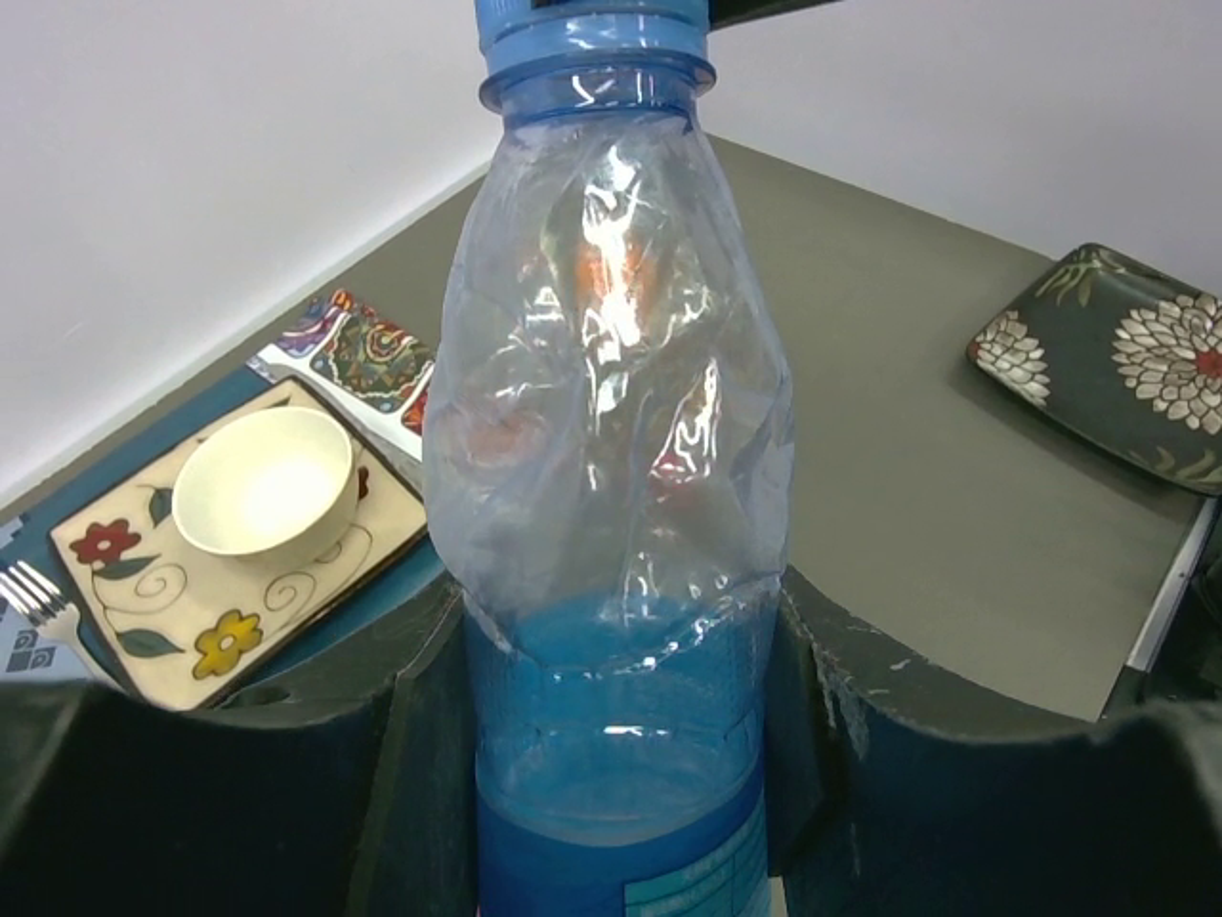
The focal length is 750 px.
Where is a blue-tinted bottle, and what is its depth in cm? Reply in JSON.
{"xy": [611, 383], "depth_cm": 9.0}
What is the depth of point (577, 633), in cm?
9.2
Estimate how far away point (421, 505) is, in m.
0.522
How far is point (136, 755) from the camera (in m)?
0.042
